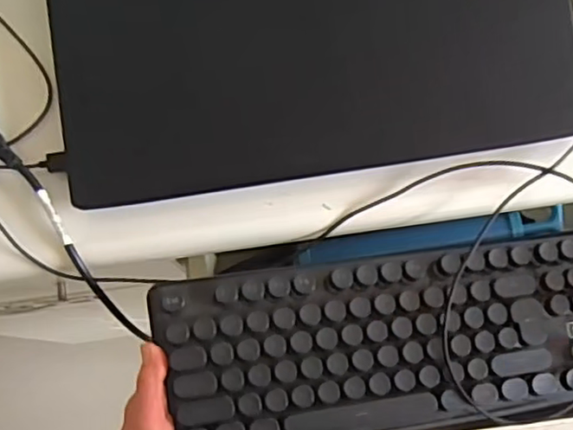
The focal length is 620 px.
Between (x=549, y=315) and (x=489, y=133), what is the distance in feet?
0.494

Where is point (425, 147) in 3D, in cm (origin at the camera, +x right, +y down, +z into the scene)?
(11.7, -5.2, 54.0)

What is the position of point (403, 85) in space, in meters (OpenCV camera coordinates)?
(0.098, -0.103, 0.547)

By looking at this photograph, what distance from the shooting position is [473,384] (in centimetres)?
44.3

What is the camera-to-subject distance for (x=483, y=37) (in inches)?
20.33

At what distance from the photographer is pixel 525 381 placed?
1.480ft

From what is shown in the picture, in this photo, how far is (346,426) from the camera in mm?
427

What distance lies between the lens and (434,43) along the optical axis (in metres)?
0.538

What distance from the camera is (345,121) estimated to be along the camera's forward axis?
558 millimetres

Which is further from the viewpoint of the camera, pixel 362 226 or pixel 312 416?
pixel 362 226

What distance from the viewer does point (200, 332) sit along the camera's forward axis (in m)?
0.426

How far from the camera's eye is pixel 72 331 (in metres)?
0.977

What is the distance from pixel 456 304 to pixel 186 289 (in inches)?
7.86

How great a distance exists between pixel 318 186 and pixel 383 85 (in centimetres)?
12.8

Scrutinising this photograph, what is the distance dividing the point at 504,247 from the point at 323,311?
150 mm

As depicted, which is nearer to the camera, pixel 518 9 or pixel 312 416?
pixel 312 416

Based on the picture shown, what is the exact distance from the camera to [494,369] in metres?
0.450

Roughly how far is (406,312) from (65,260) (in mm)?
264

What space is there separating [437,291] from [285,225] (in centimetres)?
12.5

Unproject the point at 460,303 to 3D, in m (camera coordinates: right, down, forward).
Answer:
(0.130, 0.068, 0.460)
